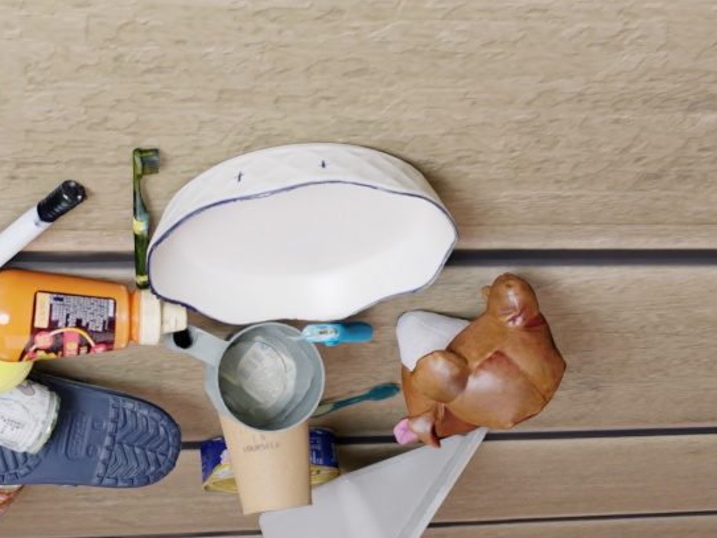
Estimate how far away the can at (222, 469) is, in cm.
129.0
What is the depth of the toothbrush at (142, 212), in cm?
80.6
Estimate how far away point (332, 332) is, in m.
0.89
